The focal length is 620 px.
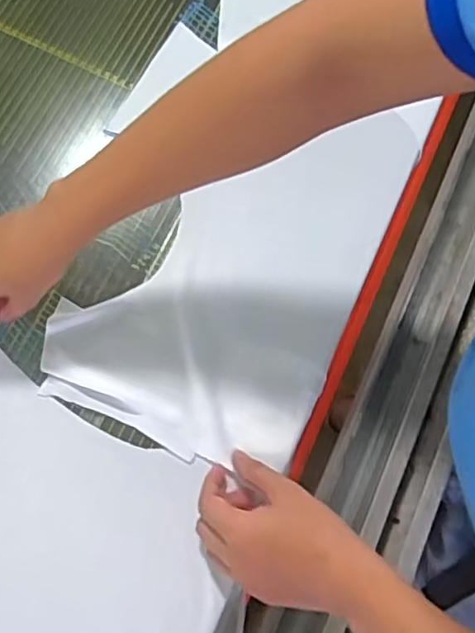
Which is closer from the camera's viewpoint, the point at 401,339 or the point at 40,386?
the point at 40,386

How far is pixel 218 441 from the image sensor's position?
1.920ft

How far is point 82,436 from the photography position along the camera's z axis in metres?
0.58

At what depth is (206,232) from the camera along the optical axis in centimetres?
60.9

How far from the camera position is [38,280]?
0.48m

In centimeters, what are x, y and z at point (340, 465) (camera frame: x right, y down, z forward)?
(8.8, 12.8, 61.1)

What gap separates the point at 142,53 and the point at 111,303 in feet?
0.93

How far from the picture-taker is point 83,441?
58.2 cm

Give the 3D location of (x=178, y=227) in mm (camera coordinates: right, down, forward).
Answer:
(-60, -90, 609)

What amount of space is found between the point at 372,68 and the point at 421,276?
36.7 cm

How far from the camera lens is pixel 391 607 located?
46.5 centimetres

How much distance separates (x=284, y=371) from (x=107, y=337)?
0.17 m

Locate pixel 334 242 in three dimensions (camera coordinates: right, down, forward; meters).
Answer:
(0.092, -0.076, 0.620)

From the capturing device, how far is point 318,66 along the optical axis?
321mm

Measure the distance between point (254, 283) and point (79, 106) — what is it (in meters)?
0.26

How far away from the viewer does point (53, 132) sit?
2.015 feet

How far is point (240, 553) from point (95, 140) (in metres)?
0.40

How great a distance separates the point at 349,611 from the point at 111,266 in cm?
33.9

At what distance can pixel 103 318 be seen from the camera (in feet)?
1.91
